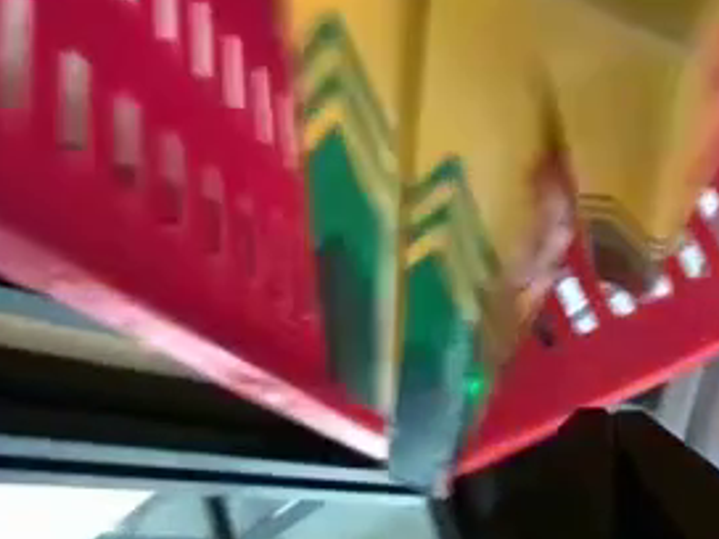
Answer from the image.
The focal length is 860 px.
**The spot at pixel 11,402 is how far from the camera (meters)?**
0.185 meters

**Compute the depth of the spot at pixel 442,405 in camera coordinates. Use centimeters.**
10.9 centimeters

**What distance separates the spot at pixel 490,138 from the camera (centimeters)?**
8.4 centimeters

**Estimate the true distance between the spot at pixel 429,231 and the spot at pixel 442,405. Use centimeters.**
3.0 centimeters

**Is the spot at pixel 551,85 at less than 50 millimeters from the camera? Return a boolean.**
False

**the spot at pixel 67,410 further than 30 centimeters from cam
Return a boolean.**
False

